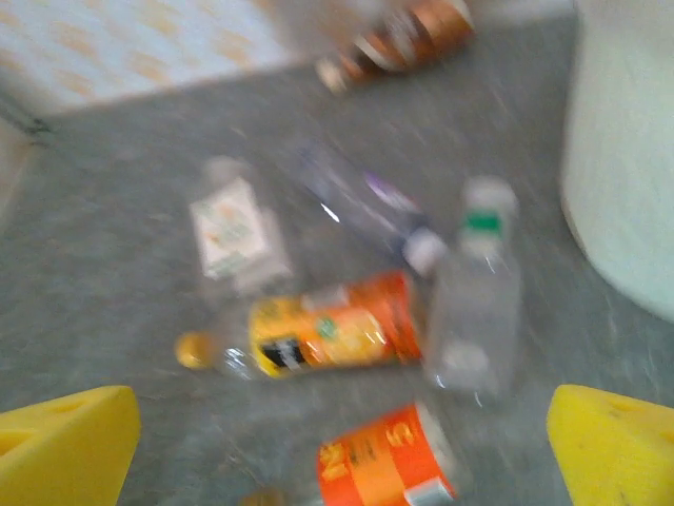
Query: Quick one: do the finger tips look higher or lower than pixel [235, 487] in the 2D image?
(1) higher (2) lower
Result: 1
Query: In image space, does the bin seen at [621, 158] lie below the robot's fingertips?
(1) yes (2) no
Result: 2
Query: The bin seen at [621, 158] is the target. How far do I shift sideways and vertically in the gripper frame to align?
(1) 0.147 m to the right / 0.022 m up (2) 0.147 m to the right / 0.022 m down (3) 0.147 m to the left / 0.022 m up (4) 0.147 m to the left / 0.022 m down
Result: 1
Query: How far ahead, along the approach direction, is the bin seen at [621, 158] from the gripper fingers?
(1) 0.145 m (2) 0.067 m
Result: 1
